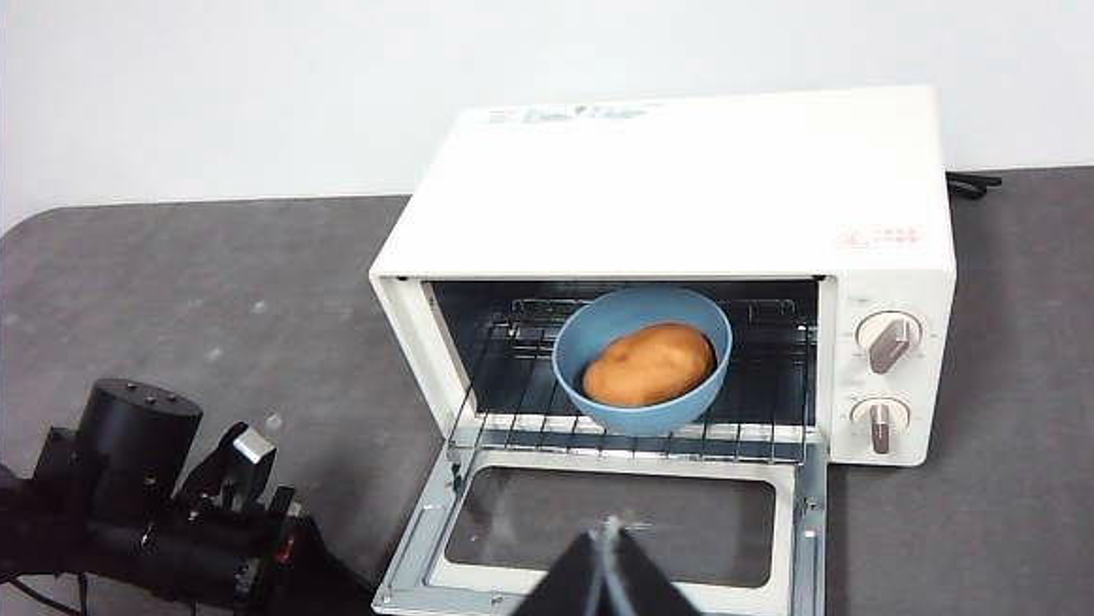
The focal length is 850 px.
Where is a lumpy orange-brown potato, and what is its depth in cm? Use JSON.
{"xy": [656, 362], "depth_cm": 55.1}
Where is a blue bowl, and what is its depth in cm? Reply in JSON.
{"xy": [618, 313], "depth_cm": 59.4}
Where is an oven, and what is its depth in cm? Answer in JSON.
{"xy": [806, 219], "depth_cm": 51.6}
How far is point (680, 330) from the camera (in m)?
0.569
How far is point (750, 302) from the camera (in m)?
0.664
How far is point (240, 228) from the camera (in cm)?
97.3
